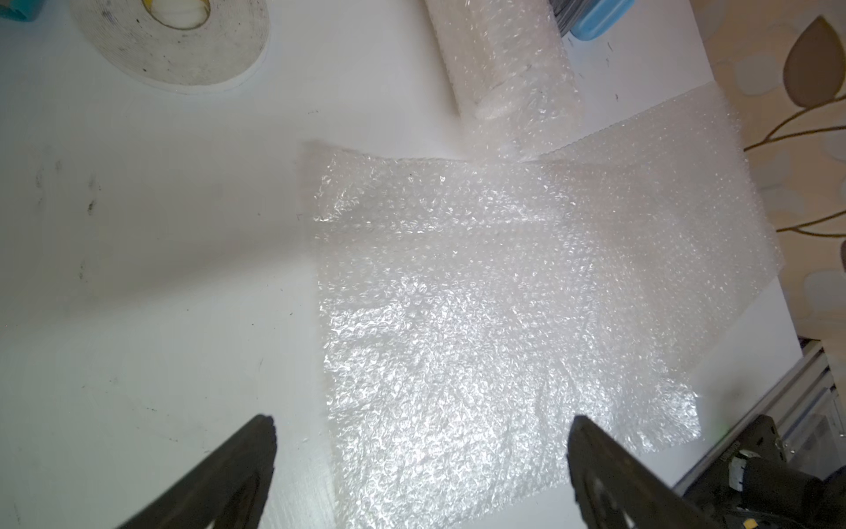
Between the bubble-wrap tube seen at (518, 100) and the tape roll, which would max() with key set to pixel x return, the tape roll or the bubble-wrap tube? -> the bubble-wrap tube
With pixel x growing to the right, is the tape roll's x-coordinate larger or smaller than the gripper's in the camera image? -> smaller
